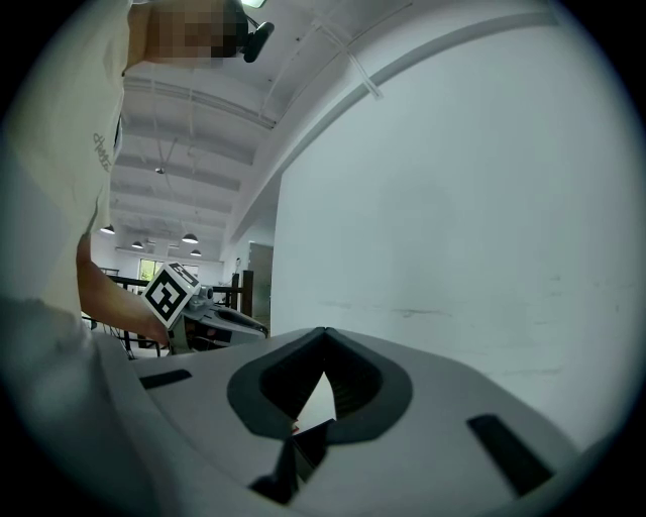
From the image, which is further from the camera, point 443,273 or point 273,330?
point 273,330

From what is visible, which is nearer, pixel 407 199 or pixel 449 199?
pixel 449 199

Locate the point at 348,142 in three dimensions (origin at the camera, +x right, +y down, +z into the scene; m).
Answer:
(0.119, -0.551, 0.628)

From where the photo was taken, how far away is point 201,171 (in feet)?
9.304

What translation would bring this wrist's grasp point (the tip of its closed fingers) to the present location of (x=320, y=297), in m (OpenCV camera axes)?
(-0.008, 0.120, 0.541)

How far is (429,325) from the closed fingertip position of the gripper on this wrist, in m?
0.361

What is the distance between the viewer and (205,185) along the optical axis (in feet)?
10.590

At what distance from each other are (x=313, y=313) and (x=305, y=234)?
0.405 meters

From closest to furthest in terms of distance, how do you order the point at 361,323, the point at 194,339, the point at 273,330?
the point at 194,339, the point at 361,323, the point at 273,330

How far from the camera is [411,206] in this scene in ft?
1.285

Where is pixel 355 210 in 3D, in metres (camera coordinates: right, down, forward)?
(0.120, -0.177, 0.554)

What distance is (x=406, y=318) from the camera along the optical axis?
366 millimetres

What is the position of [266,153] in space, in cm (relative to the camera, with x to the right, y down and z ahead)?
(-79.0, -143.6, 180.7)

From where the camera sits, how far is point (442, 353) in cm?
27.5

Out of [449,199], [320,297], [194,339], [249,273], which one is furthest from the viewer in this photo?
[249,273]

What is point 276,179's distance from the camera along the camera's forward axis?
1.340 metres

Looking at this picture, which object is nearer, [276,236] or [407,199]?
[407,199]

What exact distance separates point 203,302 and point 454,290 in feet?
1.656

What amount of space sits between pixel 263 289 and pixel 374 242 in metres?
4.444

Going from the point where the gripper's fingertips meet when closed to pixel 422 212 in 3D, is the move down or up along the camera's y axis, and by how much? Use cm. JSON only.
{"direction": "up", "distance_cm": 17.6}

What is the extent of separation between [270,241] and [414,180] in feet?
14.742

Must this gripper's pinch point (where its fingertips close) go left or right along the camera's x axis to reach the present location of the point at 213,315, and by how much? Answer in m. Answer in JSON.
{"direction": "left", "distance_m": 0.168}

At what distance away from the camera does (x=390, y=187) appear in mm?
450

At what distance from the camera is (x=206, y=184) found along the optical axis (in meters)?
3.150

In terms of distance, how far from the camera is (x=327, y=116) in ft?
2.430

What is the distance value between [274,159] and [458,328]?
188.5 cm

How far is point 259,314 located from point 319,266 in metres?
4.327
